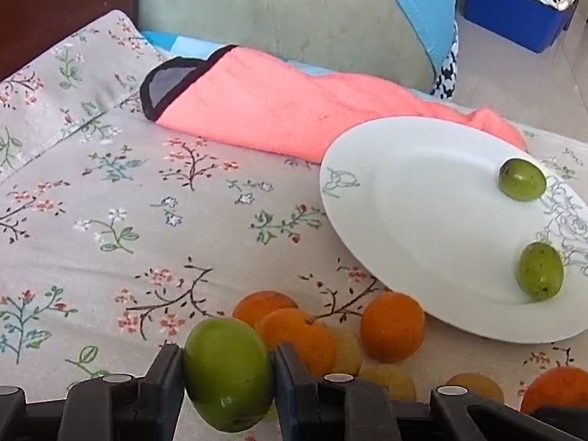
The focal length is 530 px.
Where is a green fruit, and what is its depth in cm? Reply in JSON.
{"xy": [230, 376], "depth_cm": 13.6}
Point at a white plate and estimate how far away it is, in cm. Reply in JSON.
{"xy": [413, 199], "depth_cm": 31.8}
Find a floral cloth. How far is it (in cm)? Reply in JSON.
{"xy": [55, 237], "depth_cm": 27.9}
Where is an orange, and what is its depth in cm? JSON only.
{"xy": [393, 322], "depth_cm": 22.6}
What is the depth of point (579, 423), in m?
0.121
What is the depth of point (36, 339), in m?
0.229
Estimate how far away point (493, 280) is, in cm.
27.2
